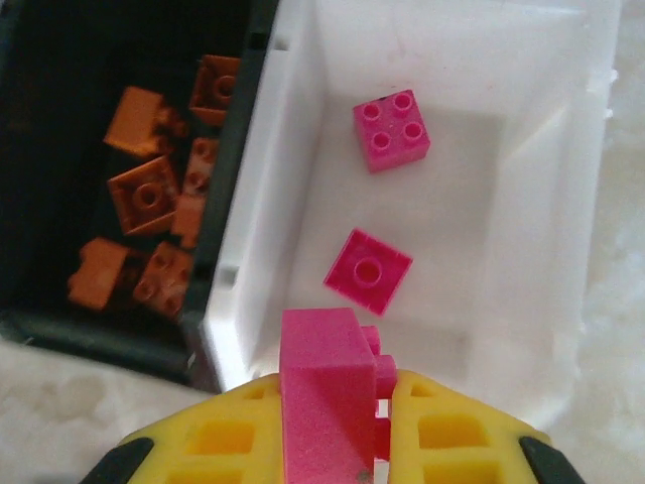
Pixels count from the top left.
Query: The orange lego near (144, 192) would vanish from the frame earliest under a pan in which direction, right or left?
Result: right
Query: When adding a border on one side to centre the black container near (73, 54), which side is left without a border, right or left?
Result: right
